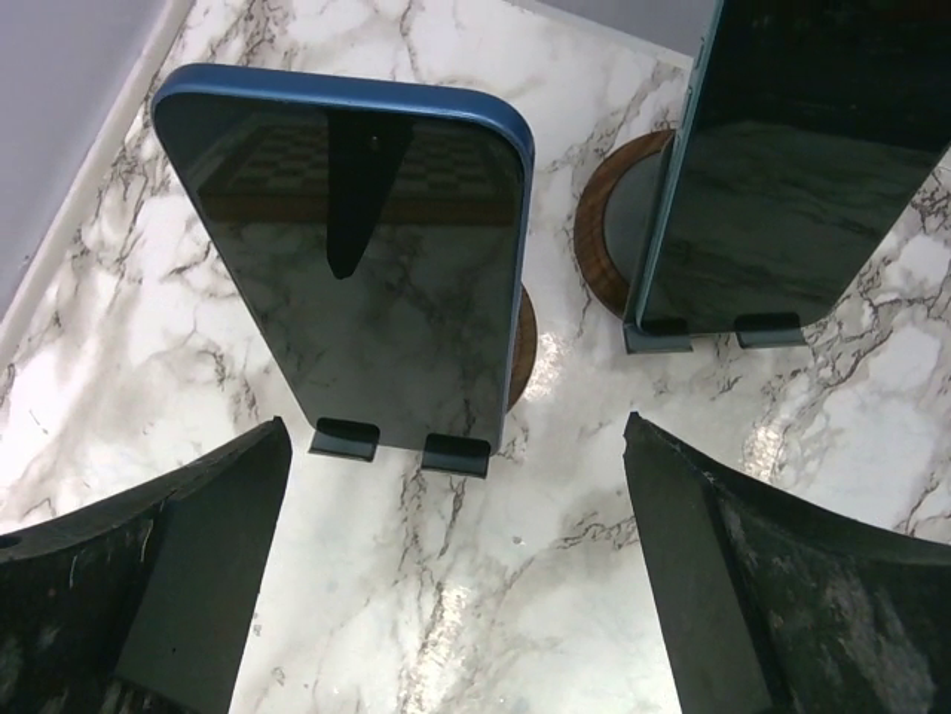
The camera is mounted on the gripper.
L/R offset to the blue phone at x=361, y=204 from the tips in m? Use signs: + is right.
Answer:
-0.017
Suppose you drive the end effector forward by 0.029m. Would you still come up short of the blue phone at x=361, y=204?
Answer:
No.
